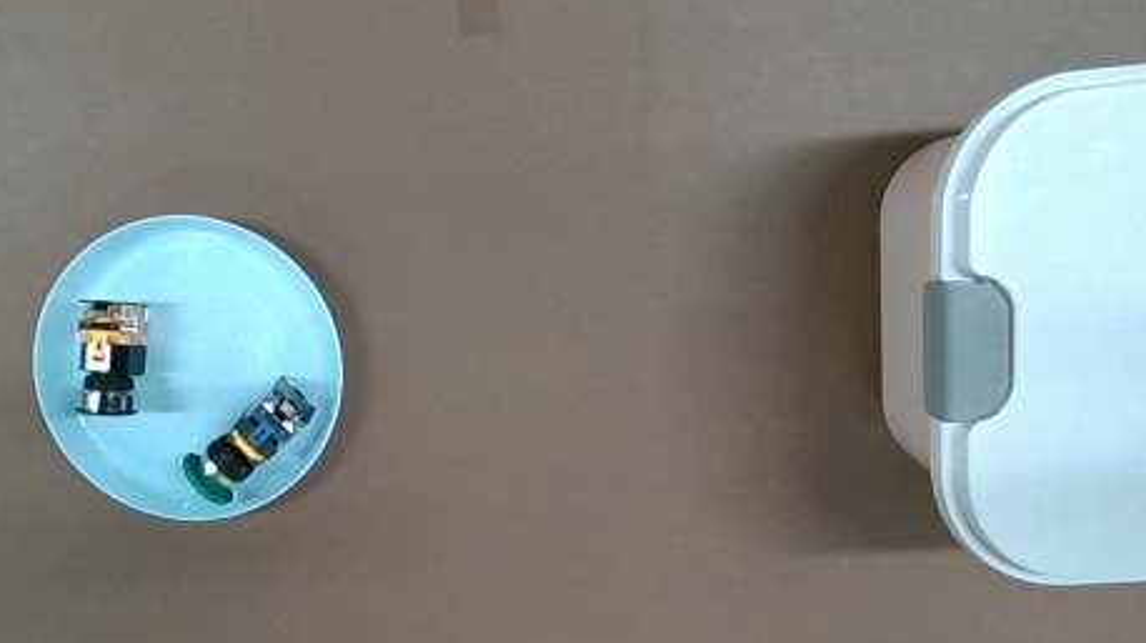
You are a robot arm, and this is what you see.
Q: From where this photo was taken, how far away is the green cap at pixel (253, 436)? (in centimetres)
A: 56.0 centimetres
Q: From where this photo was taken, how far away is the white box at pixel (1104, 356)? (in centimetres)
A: 42.4 centimetres
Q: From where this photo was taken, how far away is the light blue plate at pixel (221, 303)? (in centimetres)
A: 58.3 centimetres
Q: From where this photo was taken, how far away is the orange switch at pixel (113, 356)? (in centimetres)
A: 55.4 centimetres
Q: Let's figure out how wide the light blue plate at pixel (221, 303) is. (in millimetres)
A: 187 millimetres
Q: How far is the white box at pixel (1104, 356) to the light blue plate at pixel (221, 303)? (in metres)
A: 0.459 metres
